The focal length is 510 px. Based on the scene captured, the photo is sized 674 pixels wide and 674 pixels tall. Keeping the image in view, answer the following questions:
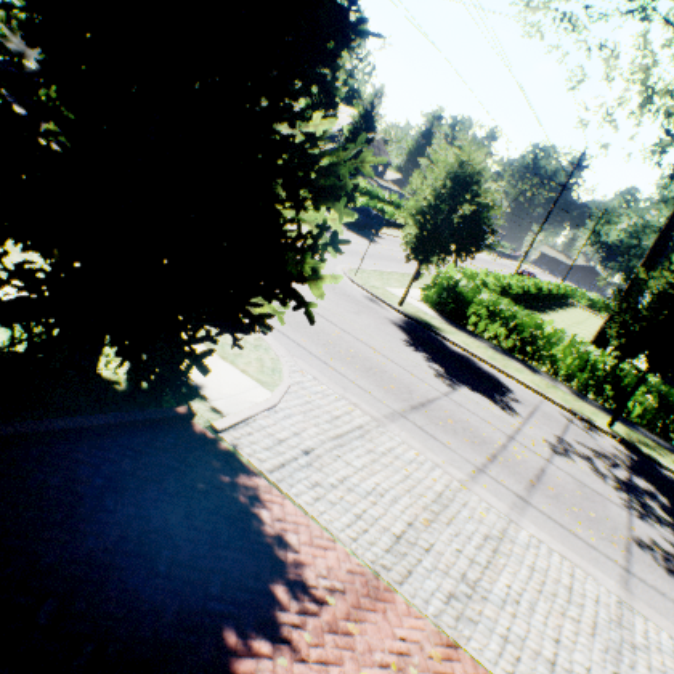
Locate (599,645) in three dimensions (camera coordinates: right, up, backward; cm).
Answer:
(324, -381, -662)

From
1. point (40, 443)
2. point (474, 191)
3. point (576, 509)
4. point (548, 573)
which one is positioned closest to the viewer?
point (40, 443)

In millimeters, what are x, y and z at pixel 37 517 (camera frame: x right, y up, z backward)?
(-2468, -1480, -4235)

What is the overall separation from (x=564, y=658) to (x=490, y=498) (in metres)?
2.95

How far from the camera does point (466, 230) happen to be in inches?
708

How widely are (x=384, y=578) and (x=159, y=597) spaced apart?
2.84m

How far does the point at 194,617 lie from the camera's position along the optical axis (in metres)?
4.18

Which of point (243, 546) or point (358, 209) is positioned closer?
point (243, 546)

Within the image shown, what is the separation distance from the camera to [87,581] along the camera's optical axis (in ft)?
12.9

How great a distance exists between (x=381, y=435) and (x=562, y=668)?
4182 millimetres

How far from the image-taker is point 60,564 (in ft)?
13.0

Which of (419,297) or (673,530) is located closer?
(673,530)

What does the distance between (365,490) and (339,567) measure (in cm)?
171

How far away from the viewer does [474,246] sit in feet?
58.4

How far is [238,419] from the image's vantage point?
762 centimetres

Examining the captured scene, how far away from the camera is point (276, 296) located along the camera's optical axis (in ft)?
19.8

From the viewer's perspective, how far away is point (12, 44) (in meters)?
5.37

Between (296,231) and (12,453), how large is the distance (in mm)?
4119

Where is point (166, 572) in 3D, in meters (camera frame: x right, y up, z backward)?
(-1.46, -2.00, -4.44)

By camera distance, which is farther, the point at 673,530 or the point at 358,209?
the point at 358,209

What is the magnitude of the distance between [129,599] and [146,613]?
18 cm

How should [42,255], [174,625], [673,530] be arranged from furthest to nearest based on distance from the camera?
1. [673,530]
2. [42,255]
3. [174,625]

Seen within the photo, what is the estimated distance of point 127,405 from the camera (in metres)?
6.69
